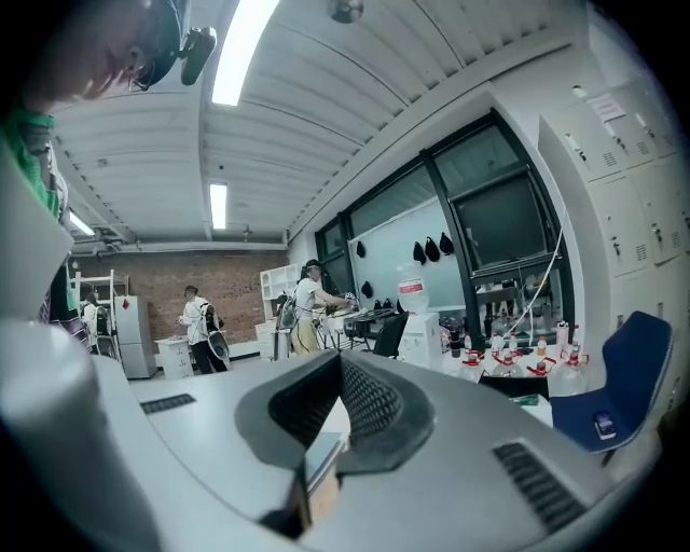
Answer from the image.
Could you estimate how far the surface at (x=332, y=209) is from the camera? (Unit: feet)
9.2 feet

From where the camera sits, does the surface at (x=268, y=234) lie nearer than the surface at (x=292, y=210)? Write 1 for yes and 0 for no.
0

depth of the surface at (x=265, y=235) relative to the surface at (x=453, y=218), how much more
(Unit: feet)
8.6 feet

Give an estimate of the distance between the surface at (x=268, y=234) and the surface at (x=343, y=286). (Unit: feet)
8.0 feet

